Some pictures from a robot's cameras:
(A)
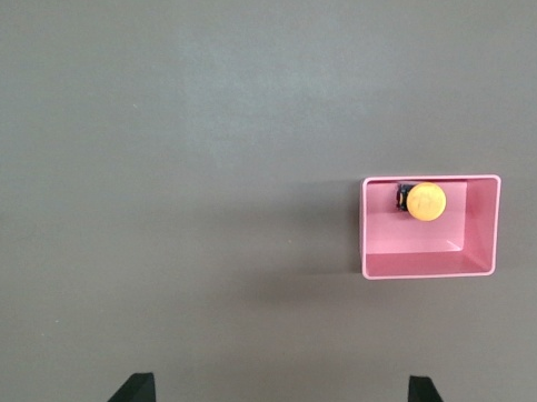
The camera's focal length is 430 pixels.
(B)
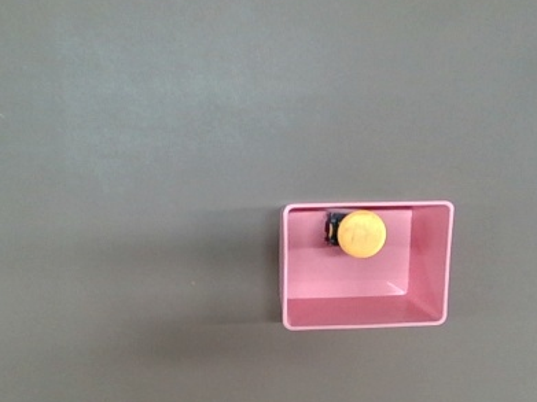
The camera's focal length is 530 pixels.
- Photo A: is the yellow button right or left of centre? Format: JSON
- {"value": "right"}
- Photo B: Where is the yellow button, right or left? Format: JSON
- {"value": "right"}
